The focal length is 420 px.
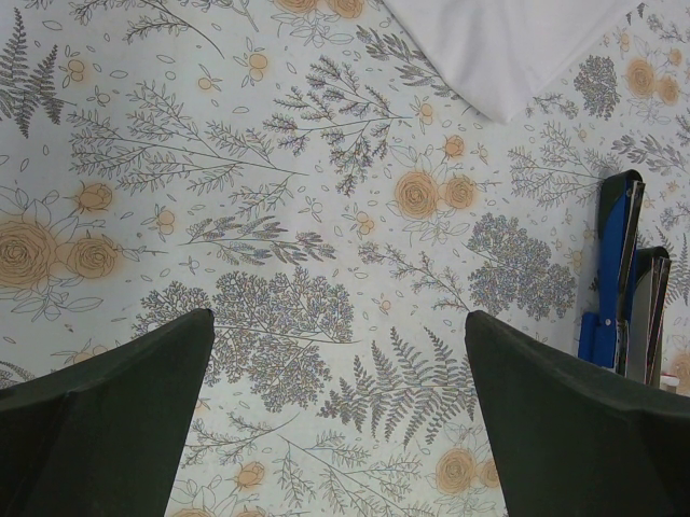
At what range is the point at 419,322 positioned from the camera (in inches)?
13.59

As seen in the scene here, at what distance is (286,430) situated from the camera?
0.311 metres

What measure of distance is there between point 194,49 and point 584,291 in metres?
0.395

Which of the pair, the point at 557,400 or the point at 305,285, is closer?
the point at 557,400

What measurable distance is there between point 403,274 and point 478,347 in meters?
0.204

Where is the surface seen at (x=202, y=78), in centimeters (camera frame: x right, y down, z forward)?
(-10.1, -13.0, 29.0)

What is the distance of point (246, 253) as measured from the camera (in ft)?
0.987

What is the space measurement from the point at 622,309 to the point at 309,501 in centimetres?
32.1

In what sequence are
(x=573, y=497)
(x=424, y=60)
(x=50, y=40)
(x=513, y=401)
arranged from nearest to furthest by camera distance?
(x=573, y=497) < (x=513, y=401) < (x=50, y=40) < (x=424, y=60)

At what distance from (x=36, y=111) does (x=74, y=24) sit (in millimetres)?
62

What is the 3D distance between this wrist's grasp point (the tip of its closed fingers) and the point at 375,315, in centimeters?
18.7

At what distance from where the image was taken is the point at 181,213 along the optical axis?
287 millimetres

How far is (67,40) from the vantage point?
26.5 centimetres

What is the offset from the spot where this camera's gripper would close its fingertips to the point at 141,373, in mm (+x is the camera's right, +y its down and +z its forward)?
(-45, 7, -51)

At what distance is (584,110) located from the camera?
1.314ft

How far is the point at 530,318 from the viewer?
0.381m

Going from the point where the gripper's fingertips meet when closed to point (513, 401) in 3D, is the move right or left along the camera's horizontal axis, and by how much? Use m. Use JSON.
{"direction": "right", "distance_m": 0.047}

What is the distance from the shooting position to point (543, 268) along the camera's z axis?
1.265 feet

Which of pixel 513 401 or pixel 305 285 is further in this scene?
pixel 305 285

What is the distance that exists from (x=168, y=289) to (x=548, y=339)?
330 mm

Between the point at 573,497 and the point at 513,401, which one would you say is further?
the point at 513,401

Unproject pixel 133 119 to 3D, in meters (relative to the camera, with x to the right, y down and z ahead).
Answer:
(-0.143, -0.097, 0.277)

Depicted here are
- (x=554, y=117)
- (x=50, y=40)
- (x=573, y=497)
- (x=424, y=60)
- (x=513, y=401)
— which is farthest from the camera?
(x=554, y=117)

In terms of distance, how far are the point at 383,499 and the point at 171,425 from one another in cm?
27.5

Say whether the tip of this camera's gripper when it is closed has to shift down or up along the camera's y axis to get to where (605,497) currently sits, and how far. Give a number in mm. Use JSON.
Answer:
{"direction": "down", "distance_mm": 22}

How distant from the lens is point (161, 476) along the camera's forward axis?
10.9 cm

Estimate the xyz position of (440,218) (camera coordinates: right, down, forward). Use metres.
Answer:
(0.078, -0.038, 0.350)
